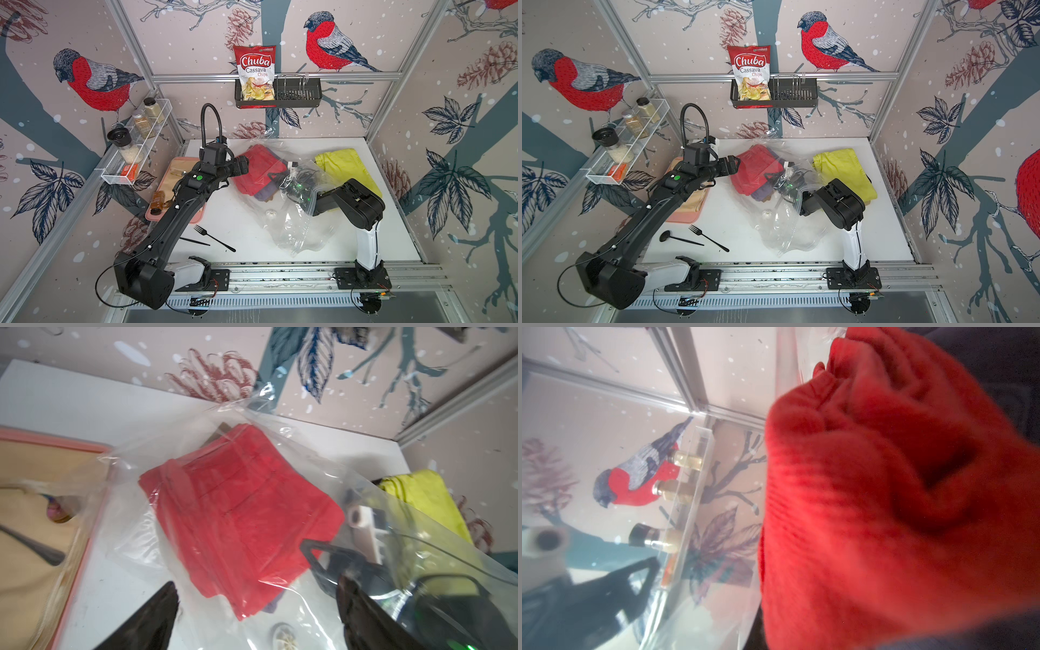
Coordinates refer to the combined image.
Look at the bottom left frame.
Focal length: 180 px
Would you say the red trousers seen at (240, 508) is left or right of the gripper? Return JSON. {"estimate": "left"}
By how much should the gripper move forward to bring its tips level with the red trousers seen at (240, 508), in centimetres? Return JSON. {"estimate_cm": 16.4}
